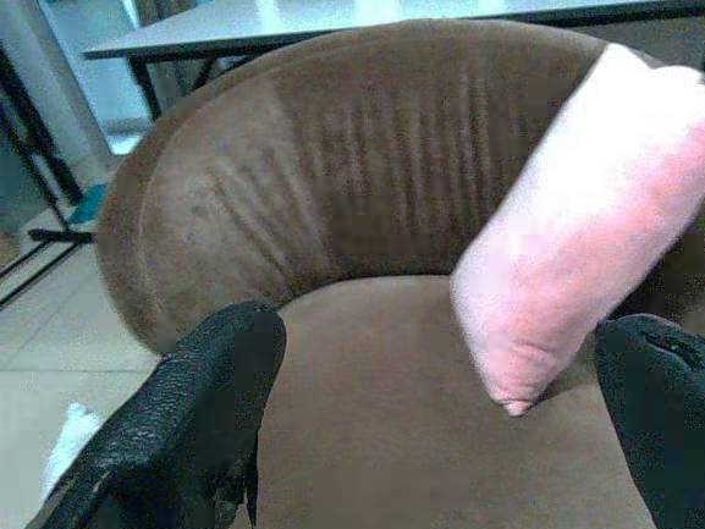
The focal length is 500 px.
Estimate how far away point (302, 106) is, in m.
0.77
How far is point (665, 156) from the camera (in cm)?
44.3
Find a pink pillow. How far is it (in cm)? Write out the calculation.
Location: (598, 232)
Edges: (480, 377), (692, 70)
Size in the image = sqrt((692 - 480)**2 + (377 - 70)**2) = 373 px
Actual size ~ 37.9 cm
Depth = focal length * actual size / size in the image = 500 * 37.9 / 373 = 50.8 cm
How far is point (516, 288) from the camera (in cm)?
54.7
